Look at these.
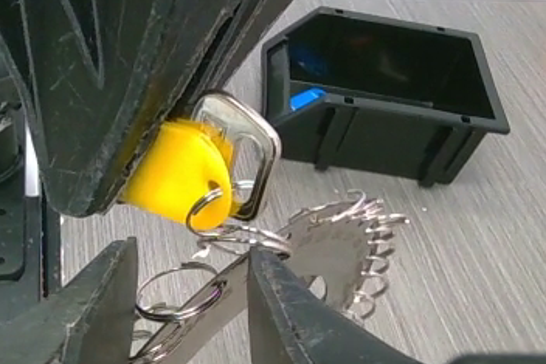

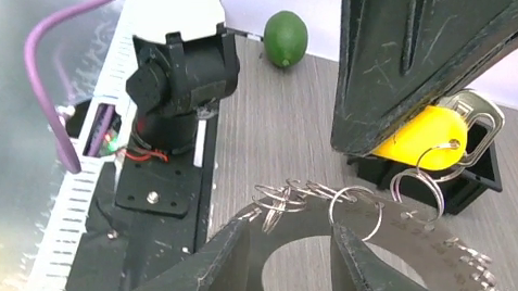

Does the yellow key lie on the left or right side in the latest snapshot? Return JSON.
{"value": "right"}
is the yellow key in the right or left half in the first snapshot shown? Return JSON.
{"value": "left"}
